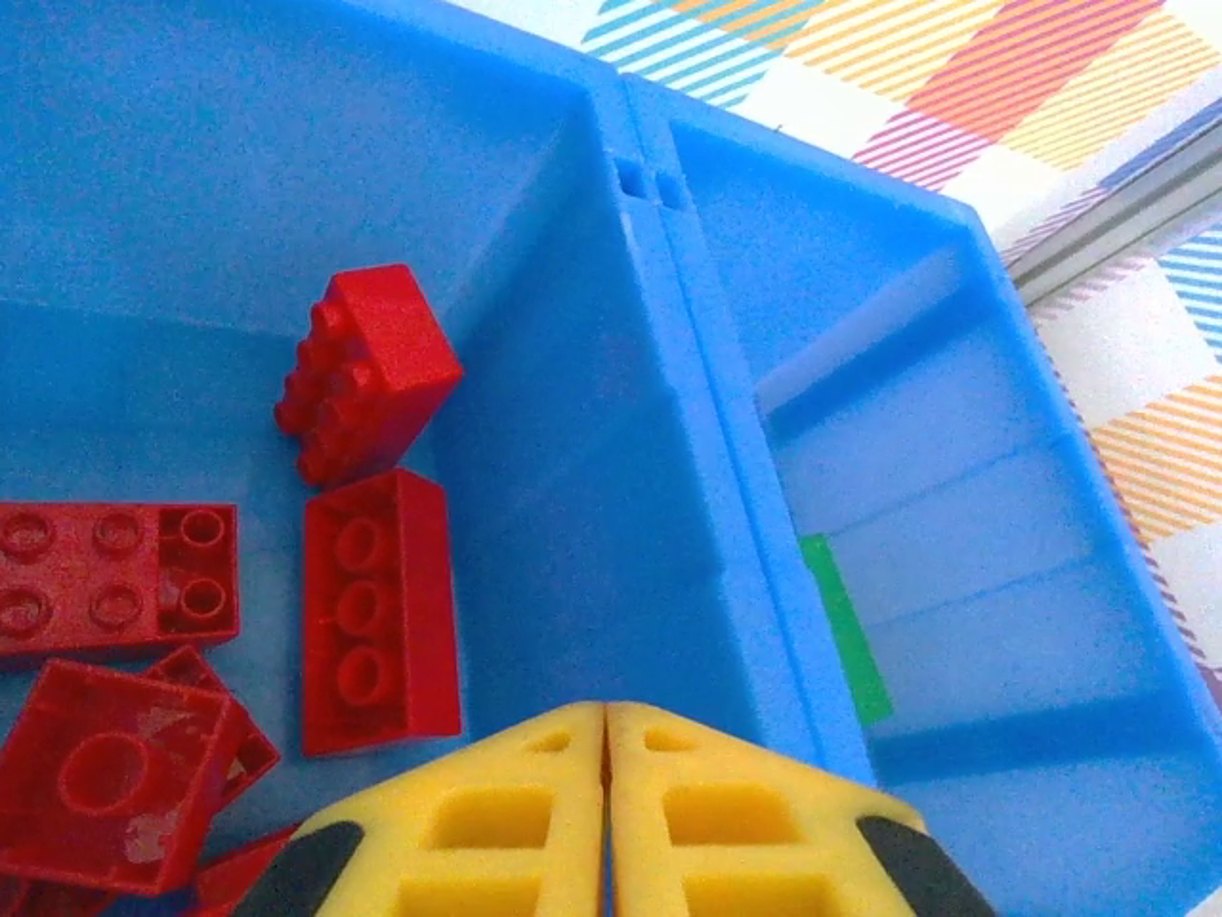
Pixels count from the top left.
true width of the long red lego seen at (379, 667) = 3.4 centimeters.
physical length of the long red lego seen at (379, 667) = 6.0 centimeters.
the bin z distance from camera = 15.0 centimeters.
